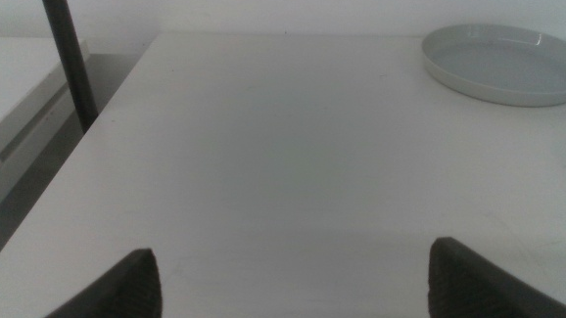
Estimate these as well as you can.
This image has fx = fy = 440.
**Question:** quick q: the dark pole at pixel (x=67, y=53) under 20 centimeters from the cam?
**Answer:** No.

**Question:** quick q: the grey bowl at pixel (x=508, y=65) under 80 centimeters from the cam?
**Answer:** Yes.

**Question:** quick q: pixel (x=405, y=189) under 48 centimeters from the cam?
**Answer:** Yes.

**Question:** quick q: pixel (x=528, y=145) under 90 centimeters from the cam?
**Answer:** Yes.

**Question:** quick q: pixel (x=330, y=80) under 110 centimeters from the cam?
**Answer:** Yes.

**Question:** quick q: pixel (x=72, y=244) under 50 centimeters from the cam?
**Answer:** Yes.

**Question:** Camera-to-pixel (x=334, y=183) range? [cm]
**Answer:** 34.9 centimeters or so.

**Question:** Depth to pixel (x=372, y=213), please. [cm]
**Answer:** It's about 32.0 centimeters away.

